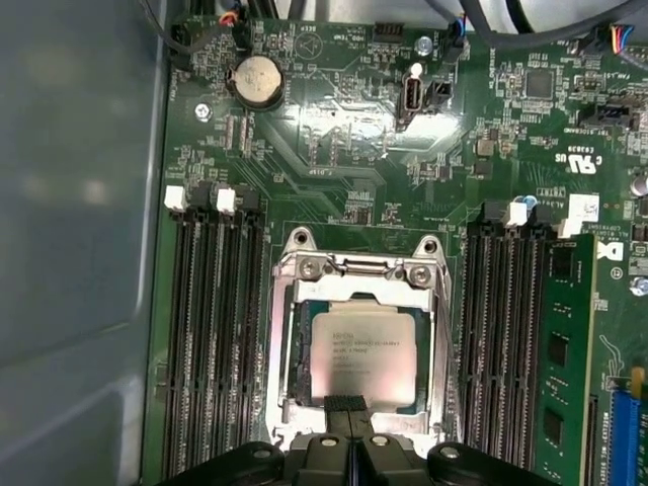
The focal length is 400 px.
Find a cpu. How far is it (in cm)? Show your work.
Pixel: (361, 349)
Endpoints: (310, 350), (417, 357)
Size in pixels = √((417 - 310)² + (357 - 350)²) = 107 px
Physical size ≈ 4.3 cm
Distance from the camera = focal length × physical size / size in pixels = 400 × 4.3 / 107 = 16.1 cm
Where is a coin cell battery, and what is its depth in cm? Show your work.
Pixel: (254, 78)
Endpoints: (226, 82), (284, 82)
Size in pixels = 284 - 226 = 58 px
Physical size ≈ 2.4 cm
Distance from the camera = focal length × physical size / size in pixels = 400 × 2.4 / 58 = 16.6 cm
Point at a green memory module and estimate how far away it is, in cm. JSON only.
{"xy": [563, 353], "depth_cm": 15.1}
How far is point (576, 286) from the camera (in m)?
0.148
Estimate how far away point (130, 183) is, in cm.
15.4
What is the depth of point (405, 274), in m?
0.168
